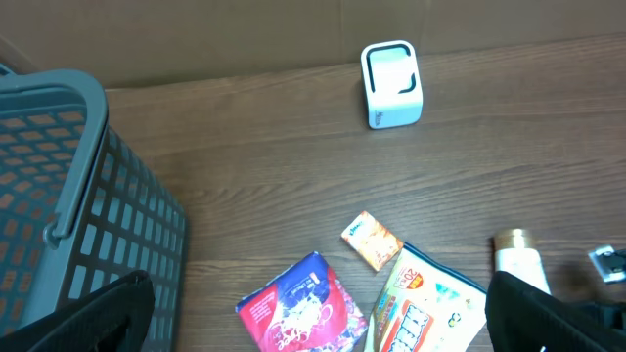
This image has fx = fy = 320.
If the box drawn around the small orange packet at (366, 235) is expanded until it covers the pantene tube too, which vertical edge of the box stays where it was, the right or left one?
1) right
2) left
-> 2
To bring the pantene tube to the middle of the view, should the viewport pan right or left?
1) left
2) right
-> 2
